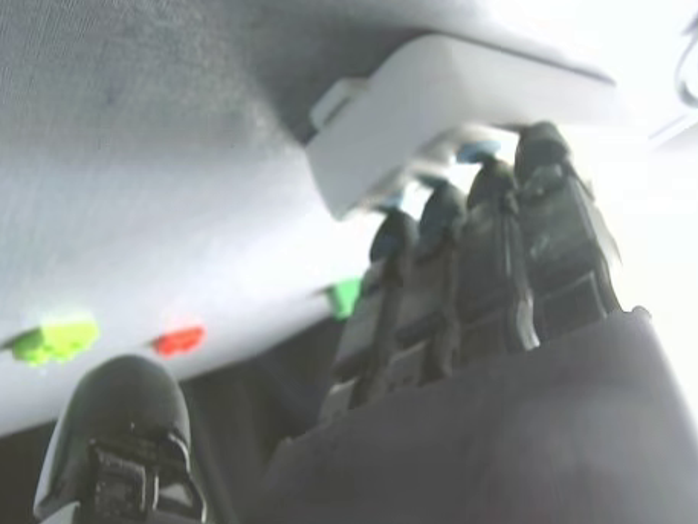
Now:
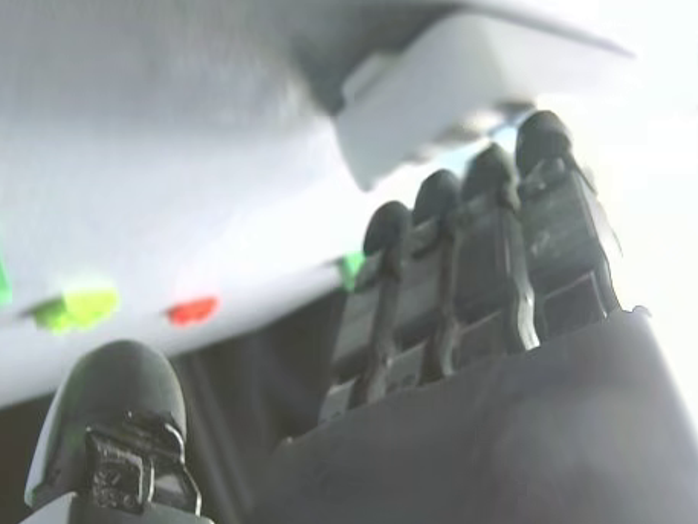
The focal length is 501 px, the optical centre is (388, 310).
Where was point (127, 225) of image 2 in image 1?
[101, 255]
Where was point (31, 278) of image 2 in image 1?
[4, 310]
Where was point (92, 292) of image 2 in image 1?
[70, 324]
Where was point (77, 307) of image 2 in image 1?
[55, 339]
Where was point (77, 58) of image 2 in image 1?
[29, 88]
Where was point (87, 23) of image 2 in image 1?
[37, 52]
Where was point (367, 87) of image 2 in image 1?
[334, 114]
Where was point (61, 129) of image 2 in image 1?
[20, 159]
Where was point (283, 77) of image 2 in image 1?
[250, 105]
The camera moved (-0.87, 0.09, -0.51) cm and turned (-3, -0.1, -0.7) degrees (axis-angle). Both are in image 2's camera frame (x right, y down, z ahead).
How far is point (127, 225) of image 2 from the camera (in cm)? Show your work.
Same point in image 1: (101, 255)
Lens distortion: small
Without the rotation = (101, 255) rotated by (3, 0.1, 0.7) degrees = (101, 225)
Parallax in x = 101 − 127 = -26 px
Pixels from centre = 101 − 388 = -287 px
Depth = (focal length × move right − pixels from centre × move ahead) / parallax = (501 × (-0.87) − (-287) × (-0.51)) / (-26) = (-435.87 − 146.37) / (-26) = -582.24 / (-26) = 22.4 cm
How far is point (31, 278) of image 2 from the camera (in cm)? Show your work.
Same point in image 1: (4, 310)
Lens distortion: small
Without the rotation = (4, 310) rotated by (3, 0.1, 0.7) degrees = (5, 279)
Parallax in x = 5 − 31 = -26 px
Pixels from centre = 5 − 388 = -383 px
Depth = (focal length × move right − pixels from centre × move ahead) / parallax = (501 × (-0.87) − (-383) × (-0.51)) / (-26) = (-435.87 − 195.33) / (-26) = -631.2 / (-26) = 24.3 cm
